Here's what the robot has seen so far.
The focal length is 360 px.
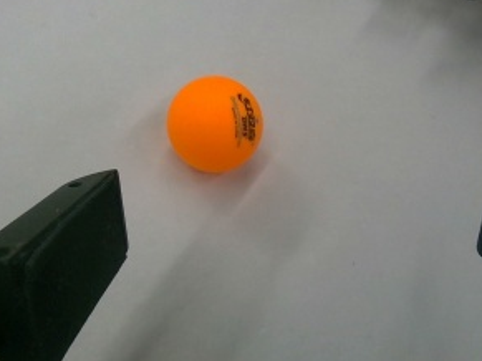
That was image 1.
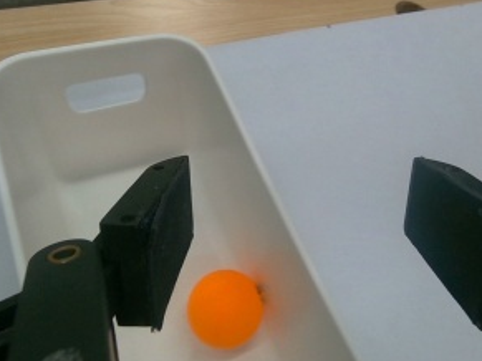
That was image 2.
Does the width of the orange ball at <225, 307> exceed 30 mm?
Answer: Yes
